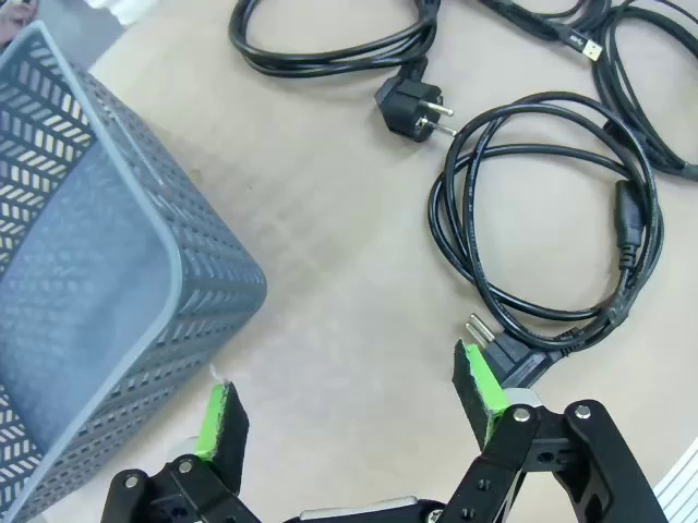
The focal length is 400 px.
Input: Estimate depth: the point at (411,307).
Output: Its depth is about 23.6 cm.
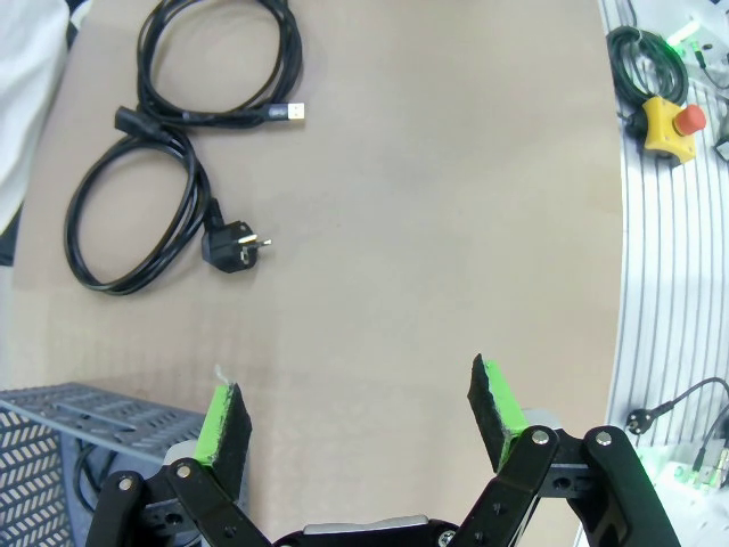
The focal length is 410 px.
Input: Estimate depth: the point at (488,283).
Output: Its depth is about 32.2 cm.
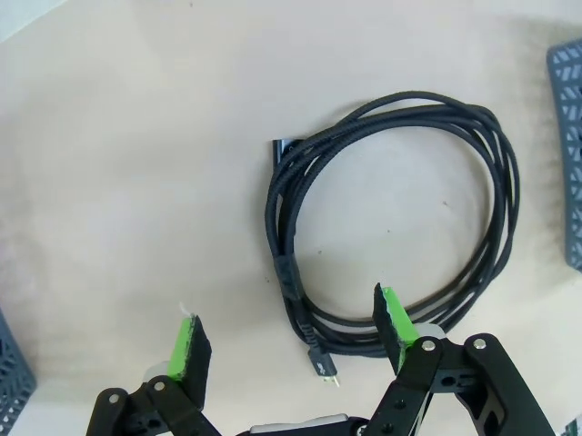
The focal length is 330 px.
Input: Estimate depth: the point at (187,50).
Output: Its depth is about 16.5 cm.
